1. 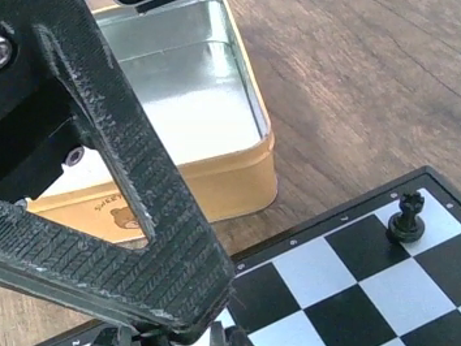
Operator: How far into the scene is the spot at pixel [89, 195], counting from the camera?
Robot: 28 cm
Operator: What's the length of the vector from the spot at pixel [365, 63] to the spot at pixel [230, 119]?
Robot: 11 cm
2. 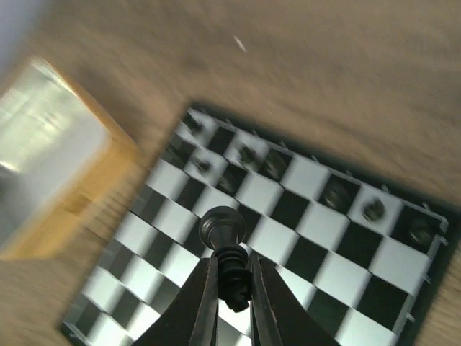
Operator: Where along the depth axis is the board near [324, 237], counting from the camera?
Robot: 24 cm
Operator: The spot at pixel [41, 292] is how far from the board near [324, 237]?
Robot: 32 cm
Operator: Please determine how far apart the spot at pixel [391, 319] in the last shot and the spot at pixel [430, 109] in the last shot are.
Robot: 19 cm
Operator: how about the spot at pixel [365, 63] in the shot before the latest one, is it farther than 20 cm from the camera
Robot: yes
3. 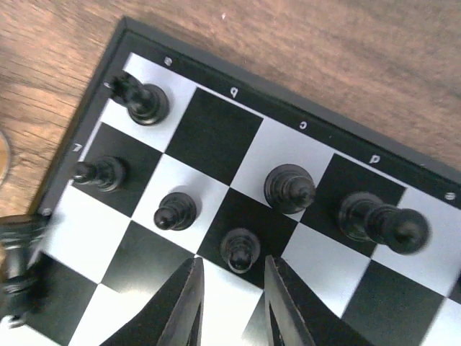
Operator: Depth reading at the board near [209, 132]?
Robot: 12 cm
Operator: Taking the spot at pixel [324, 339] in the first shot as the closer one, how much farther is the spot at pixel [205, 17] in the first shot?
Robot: 16 cm
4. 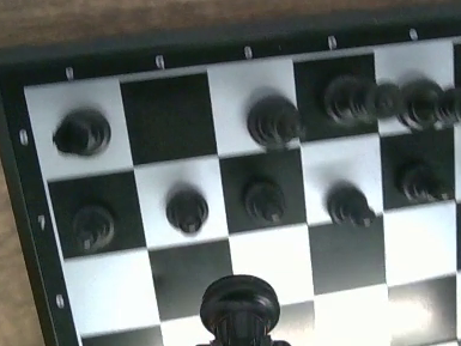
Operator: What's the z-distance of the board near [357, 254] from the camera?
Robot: 19 cm
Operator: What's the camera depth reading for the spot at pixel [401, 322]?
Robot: 20 cm
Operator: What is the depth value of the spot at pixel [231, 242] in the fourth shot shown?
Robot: 18 cm
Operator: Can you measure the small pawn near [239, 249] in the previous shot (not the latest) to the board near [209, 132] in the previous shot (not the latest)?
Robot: 5 cm
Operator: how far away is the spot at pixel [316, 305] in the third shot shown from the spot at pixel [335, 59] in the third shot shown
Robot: 11 cm
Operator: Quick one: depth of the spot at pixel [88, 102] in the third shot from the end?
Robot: 33 cm
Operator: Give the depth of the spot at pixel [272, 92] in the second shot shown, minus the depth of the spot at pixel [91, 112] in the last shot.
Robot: 14 cm
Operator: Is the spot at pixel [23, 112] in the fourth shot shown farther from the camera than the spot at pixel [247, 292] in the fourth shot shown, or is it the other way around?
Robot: the spot at pixel [23, 112] in the fourth shot shown
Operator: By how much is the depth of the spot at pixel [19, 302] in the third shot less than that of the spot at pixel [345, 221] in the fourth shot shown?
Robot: 6 cm
